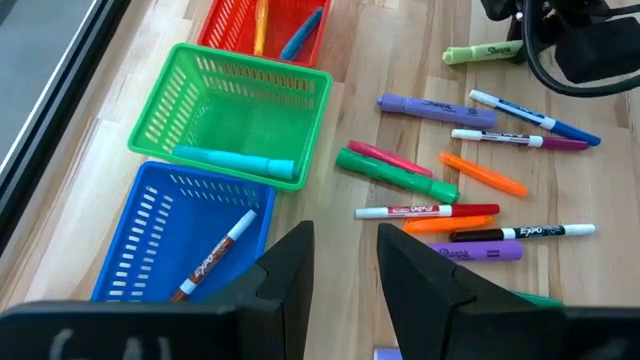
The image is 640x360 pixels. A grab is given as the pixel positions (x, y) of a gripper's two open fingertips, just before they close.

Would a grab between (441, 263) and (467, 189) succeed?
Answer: Yes

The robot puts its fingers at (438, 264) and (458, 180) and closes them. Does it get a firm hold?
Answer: Yes

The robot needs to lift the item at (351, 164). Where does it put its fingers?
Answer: [[437, 259], [458, 184]]

